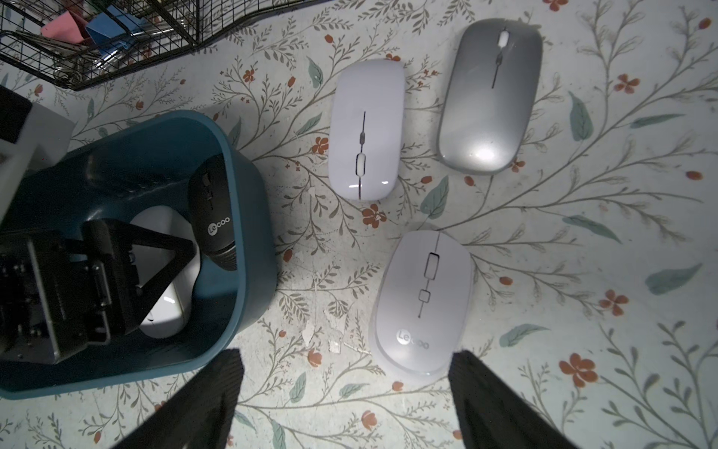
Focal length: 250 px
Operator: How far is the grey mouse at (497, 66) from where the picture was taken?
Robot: Roughly 17.5 cm.
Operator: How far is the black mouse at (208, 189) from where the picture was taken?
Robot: Roughly 20.3 cm.
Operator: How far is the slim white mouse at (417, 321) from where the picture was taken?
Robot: Roughly 16.1 cm.
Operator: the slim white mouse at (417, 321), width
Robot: The slim white mouse at (417, 321): about 5.6 cm.
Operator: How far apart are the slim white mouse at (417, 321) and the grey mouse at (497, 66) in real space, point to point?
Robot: Straight line: 17.2 cm.
